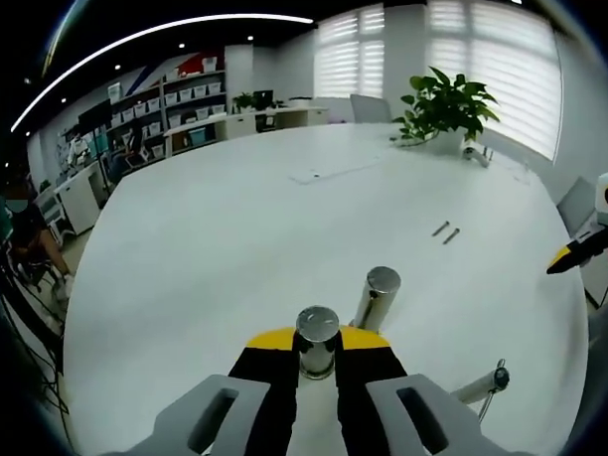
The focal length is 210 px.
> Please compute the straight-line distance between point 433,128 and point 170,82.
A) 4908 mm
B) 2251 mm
A
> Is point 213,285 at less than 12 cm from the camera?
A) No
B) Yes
A
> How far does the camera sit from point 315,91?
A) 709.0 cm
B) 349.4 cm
B
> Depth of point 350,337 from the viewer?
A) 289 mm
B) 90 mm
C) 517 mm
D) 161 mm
B
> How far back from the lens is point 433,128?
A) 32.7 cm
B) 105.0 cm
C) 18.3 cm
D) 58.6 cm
D
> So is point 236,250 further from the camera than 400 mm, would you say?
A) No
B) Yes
A
